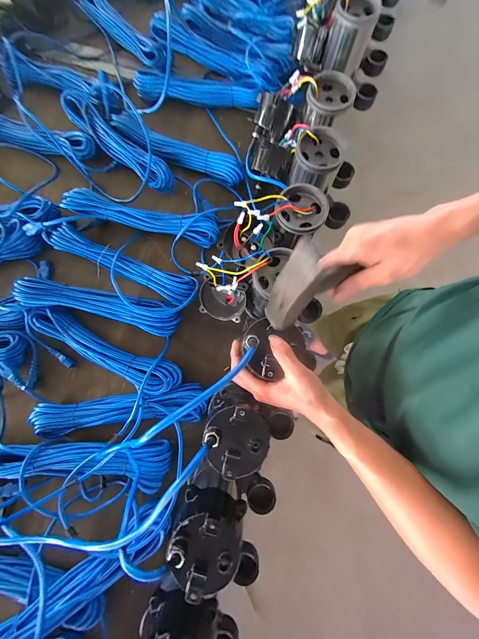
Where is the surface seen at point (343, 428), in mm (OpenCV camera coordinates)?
(130, 136, 323)

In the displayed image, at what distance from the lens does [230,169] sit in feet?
2.076

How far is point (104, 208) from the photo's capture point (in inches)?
23.26

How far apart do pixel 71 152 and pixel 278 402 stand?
2.520 feet

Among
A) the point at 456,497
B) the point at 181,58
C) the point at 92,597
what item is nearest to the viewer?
the point at 456,497

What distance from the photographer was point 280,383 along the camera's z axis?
1.107 feet

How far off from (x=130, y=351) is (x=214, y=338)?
0.193 meters

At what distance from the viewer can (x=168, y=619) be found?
31.3 centimetres

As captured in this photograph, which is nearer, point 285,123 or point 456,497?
point 456,497

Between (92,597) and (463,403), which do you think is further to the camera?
(92,597)

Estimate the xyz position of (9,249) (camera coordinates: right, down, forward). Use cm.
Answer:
(-53.7, -16.4, 60.4)

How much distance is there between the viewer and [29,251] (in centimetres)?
61.8

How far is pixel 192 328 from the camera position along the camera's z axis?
594mm

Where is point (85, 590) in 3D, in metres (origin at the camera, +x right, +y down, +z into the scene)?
(-0.268, 0.471, 0.451)

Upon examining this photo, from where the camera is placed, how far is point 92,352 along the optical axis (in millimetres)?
547

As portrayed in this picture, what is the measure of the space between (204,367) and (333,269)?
369 millimetres

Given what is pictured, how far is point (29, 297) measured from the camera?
21.53 inches

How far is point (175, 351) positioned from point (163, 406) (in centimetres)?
12.7

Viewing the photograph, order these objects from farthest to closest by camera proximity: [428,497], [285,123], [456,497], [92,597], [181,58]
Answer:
[181,58], [285,123], [92,597], [428,497], [456,497]

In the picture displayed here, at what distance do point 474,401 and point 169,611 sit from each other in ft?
1.407

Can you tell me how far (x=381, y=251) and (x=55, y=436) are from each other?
0.671m

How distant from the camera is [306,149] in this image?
18.92 inches
